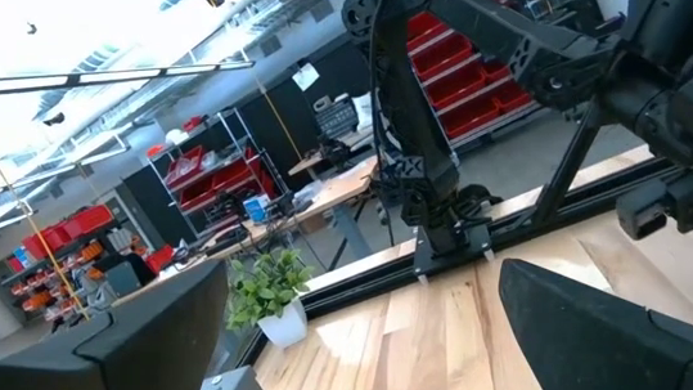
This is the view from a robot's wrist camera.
What's the 3D distance the spot at x=685, y=268 to the spot at x=691, y=359, in meters?
Answer: About 0.47 m
What's the 3D distance the spot at x=532, y=388 to the spot at x=81, y=258, in meters?
Answer: About 3.03 m
What's the 3D distance the spot at x=35, y=111 to the spot at x=145, y=31, in meters?
Answer: About 1.44 m
What's the camera's distance to the spot at x=685, y=268, in meters?
Answer: About 0.42 m
Quick one: depth of the spot at x=691, y=359, in meters?
Answer: About 0.06 m
